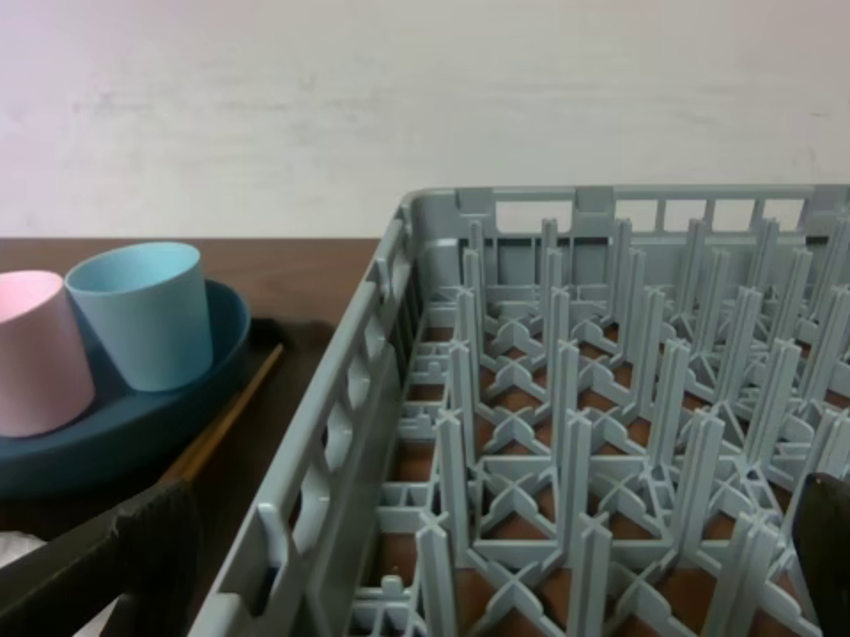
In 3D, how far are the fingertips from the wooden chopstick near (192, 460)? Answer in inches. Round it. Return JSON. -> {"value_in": 12}
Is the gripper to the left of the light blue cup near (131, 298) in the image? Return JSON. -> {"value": false}
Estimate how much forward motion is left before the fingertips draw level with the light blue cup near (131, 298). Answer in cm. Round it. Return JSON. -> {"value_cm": 23}
